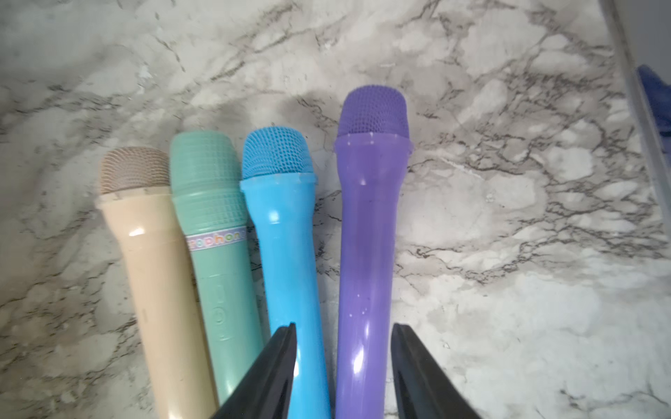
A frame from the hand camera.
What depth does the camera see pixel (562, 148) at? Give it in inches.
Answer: 6.4
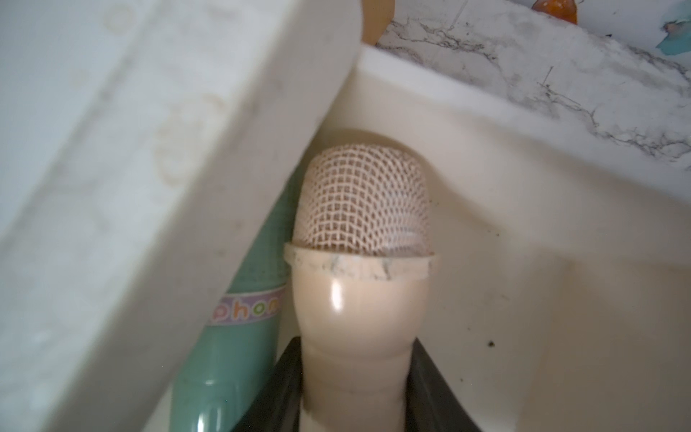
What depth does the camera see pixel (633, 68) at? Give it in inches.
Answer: 10.3
